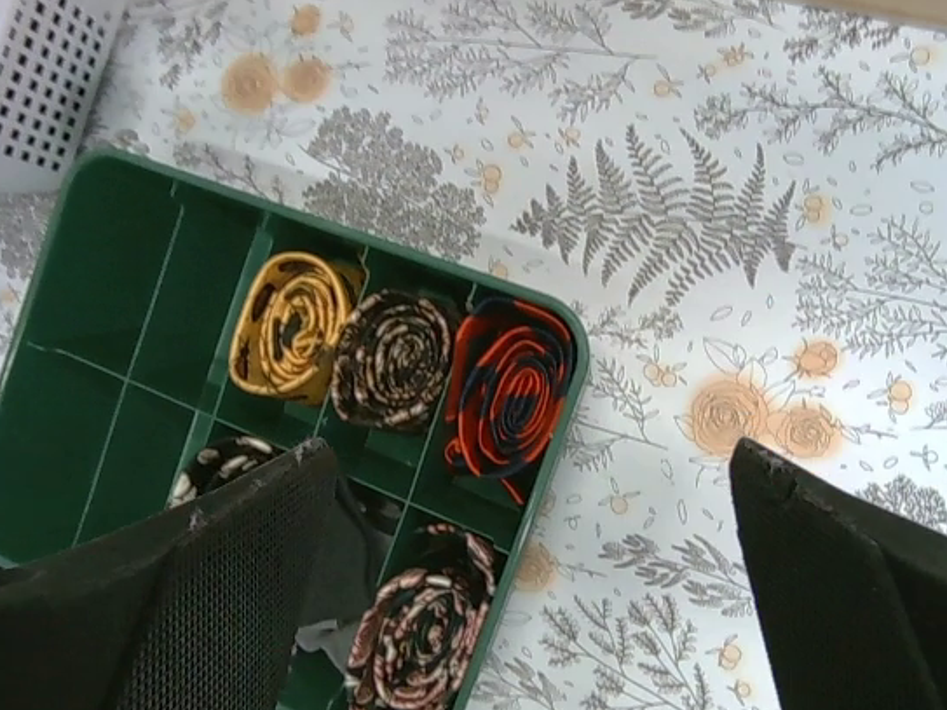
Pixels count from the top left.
Q1. If the camera were level and pointing due south, would the green tray @ (x=170, y=259) be toward the east or west?
Options: east | west
A1. east

Q2. Of the left or right border of the picture, which does the green tray @ (x=170, y=259) sit nearer to?
Options: right | left
A2. left

